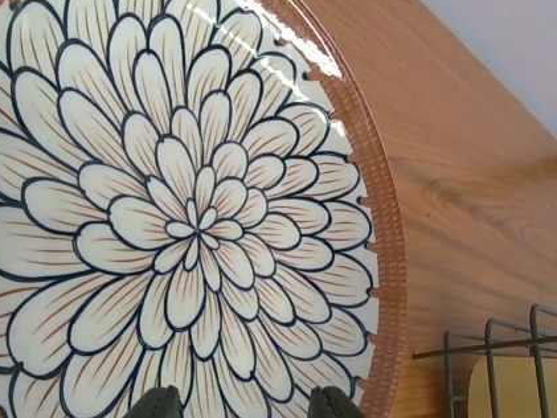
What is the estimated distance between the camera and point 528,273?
0.592 metres

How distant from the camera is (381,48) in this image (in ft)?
1.354

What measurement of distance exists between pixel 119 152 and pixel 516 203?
546 millimetres

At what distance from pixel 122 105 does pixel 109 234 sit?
0.045 meters

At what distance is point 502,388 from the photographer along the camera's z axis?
33.2 centimetres

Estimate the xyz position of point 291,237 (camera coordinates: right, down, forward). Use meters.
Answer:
(0.005, 0.013, 0.229)

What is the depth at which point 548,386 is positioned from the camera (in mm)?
323

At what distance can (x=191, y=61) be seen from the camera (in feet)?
0.650

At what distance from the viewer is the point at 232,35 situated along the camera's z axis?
0.683 ft

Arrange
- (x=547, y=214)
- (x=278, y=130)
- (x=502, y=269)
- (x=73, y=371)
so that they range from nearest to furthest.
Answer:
(x=73, y=371) < (x=278, y=130) < (x=502, y=269) < (x=547, y=214)

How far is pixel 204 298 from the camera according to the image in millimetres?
183

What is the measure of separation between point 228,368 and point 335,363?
0.172 ft

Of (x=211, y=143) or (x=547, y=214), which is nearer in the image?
(x=211, y=143)

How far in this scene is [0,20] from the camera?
129mm

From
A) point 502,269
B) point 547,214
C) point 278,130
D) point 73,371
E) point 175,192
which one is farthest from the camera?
point 547,214

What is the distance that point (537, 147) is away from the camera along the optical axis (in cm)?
74.2

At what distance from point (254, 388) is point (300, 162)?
0.101 meters

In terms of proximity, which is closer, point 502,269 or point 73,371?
point 73,371

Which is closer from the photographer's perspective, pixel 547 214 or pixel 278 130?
pixel 278 130

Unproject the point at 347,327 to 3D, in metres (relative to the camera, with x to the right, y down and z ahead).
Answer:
(0.030, 0.051, 0.226)

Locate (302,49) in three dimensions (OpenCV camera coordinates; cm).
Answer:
(1.0, -6.8, 22.6)

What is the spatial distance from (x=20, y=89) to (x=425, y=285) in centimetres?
31.9

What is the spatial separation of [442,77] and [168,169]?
0.391 metres
